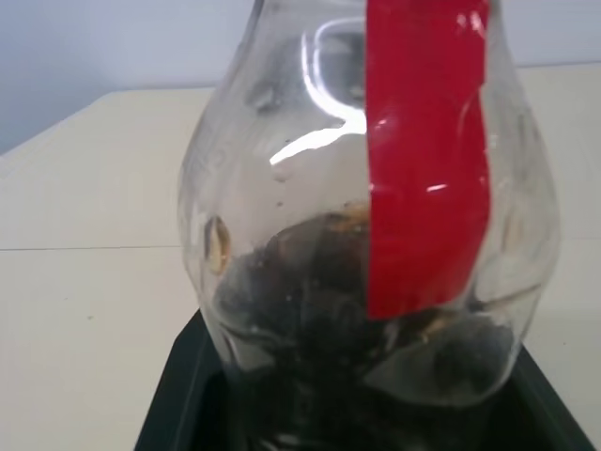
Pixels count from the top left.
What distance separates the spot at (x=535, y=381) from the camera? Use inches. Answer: Roughly 2.5 in
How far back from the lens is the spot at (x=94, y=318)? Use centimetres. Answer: Roughly 17.8 cm
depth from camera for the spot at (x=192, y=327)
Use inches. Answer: Roughly 2.8 in
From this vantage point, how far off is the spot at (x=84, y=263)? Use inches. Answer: Roughly 8.4 in
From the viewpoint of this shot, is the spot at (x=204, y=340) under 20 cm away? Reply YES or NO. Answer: YES
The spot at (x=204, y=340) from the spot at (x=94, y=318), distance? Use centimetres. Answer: Roughly 13.9 cm
